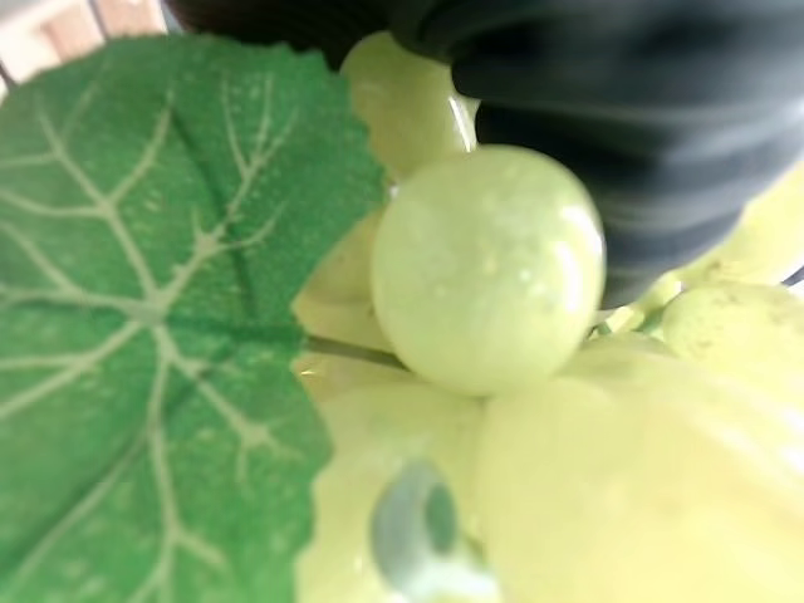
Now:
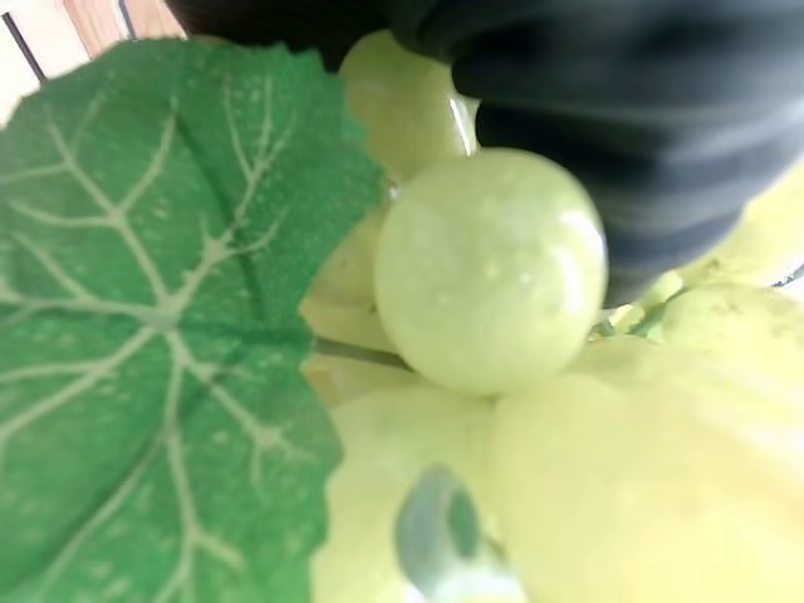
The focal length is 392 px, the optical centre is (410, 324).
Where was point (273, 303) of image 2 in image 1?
moved
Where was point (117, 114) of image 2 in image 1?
moved
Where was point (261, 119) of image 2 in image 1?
moved
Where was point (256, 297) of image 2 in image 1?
moved
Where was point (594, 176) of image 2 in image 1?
on the gripper
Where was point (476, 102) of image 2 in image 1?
on the gripper
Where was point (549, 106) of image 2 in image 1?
on the gripper
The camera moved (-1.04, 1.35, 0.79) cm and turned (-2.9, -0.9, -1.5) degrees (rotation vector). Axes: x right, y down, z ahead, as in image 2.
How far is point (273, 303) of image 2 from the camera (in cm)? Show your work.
Match in image 1: it moved, so can't triangulate
Estimated depth ≈ 5.7 cm
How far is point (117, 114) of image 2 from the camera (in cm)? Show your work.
Match in image 1: it moved, so can't triangulate
Estimated depth ≈ 5.3 cm
